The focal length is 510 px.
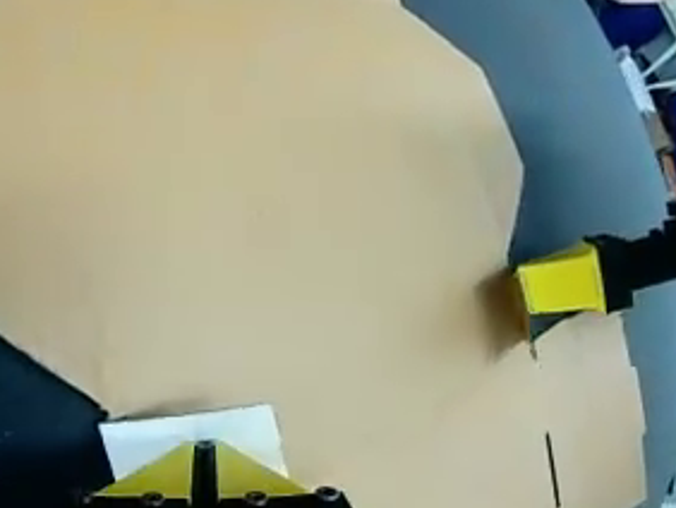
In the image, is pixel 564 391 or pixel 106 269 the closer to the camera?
pixel 106 269

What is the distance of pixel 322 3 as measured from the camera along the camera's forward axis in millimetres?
198

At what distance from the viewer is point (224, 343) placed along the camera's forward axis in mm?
133

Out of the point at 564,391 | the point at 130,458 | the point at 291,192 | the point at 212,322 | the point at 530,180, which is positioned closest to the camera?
the point at 130,458

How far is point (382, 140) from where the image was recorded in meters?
0.19

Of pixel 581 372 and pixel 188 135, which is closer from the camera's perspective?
pixel 188 135

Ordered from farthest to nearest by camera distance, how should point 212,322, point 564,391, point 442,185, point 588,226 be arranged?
point 588,226 > point 564,391 > point 442,185 > point 212,322

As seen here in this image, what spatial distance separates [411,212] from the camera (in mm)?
193

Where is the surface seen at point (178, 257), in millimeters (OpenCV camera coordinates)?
(-42, 1, 130)

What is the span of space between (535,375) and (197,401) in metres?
0.17

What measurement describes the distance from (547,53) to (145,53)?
0.34m

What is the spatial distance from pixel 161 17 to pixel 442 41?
15.5 centimetres

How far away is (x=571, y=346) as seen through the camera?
25.5 cm

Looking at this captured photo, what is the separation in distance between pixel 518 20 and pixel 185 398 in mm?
359

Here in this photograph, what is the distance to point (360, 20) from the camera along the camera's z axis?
0.690ft

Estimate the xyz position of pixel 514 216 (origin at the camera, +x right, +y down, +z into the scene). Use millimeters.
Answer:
(89, -18, 242)

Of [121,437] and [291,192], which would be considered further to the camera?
[291,192]

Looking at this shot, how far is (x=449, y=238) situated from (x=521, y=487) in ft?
0.39

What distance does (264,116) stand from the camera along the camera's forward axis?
16.1cm

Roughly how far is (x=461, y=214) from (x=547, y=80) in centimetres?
19.6

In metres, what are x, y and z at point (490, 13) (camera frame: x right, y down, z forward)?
(0.113, -0.161, 0.312)

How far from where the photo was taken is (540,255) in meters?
0.25

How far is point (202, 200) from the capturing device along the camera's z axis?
0.14m
